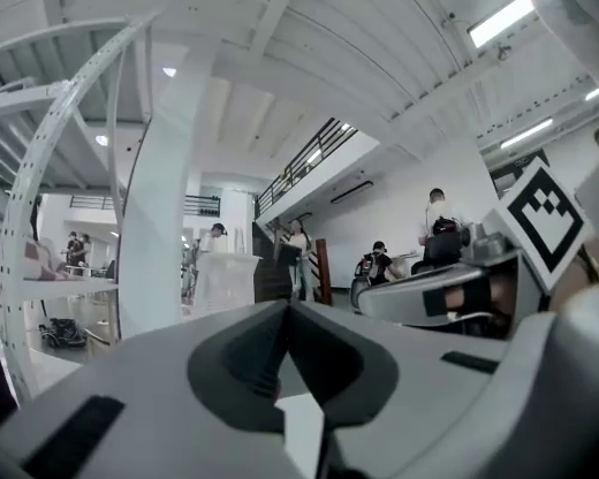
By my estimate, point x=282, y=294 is 10.5 feet from the camera.
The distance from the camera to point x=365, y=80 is 4.4 feet.
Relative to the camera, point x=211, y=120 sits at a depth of 11.2 feet.
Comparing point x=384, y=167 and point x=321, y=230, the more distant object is point x=321, y=230.
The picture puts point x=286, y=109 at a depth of 11.0 feet.
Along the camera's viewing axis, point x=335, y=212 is 14.4 feet out.
